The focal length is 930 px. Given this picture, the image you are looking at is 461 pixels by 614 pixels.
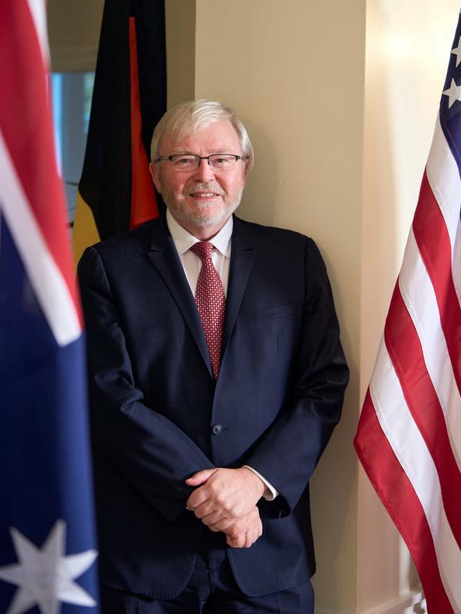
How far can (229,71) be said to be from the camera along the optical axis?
2704 millimetres

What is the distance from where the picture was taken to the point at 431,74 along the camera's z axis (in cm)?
278

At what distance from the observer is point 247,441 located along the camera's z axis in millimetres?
2270

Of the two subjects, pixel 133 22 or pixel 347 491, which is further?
pixel 133 22

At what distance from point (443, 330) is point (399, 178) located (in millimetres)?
497

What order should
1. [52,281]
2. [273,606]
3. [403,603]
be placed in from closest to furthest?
[52,281]
[273,606]
[403,603]

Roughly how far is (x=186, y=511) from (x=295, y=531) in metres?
0.30

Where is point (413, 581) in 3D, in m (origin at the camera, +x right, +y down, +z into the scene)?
(0.55, 0.82, 2.77)

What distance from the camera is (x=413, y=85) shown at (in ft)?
8.83

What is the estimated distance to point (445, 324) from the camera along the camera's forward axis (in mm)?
2377

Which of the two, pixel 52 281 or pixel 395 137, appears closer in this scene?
pixel 52 281

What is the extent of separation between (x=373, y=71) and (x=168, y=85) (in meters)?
1.09

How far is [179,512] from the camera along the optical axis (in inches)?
84.0

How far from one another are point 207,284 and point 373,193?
0.54 meters

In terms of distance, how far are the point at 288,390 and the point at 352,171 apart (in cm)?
62

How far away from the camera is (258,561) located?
2.22 m

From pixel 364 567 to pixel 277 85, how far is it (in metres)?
1.36

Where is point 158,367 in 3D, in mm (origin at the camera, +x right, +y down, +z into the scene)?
(-179, 150, 2288)

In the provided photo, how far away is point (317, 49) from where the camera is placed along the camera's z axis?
2.56 meters

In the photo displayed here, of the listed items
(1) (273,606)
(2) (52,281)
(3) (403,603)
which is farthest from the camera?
(3) (403,603)

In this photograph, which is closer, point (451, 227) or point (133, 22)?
point (451, 227)

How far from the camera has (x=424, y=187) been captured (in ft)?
7.80

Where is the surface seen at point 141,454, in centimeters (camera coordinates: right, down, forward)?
(-21, 34, 215)
